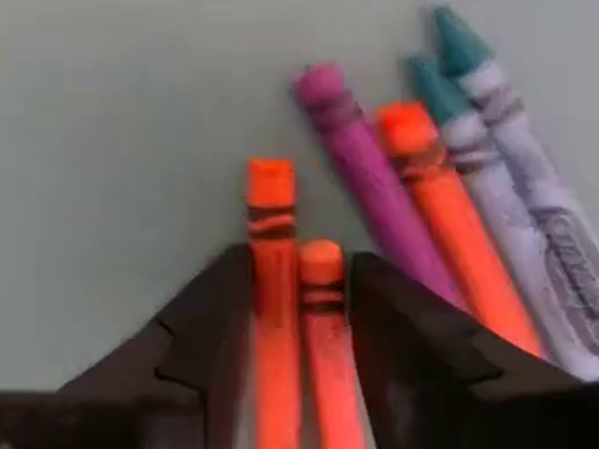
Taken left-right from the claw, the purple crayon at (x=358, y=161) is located 1.0 cm right.
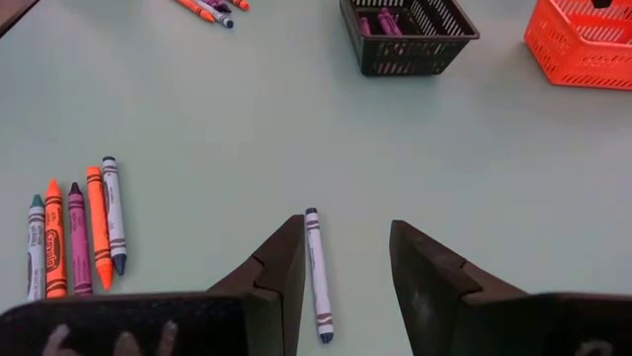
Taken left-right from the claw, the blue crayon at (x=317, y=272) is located 1.3 cm left.
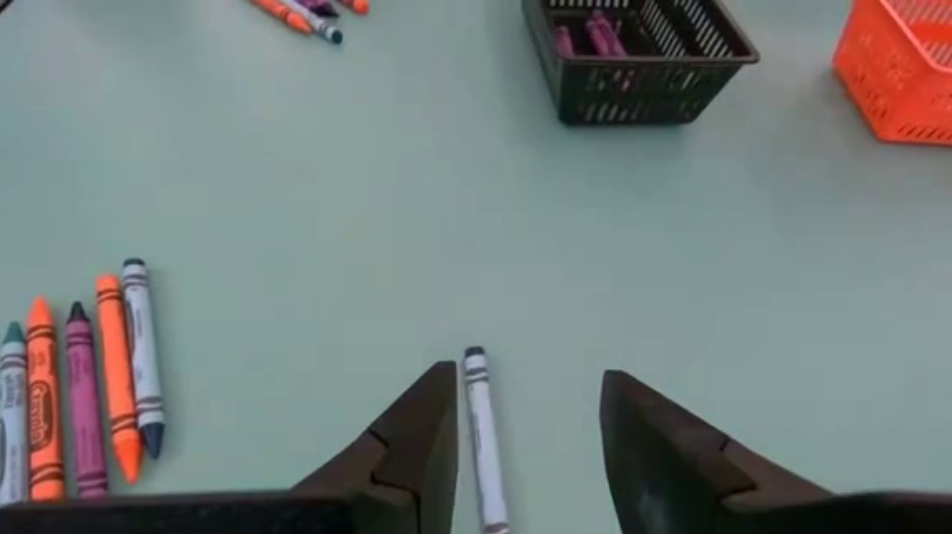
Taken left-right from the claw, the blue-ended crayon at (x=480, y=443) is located 1.2 cm left.
